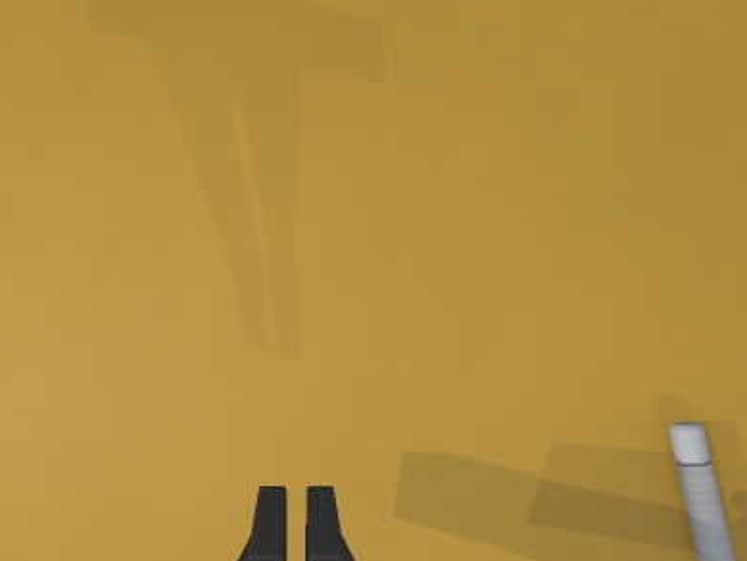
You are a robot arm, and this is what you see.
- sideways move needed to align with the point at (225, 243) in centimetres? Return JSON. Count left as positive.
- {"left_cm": 2.4}
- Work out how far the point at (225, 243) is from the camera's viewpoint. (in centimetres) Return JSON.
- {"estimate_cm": 16.6}
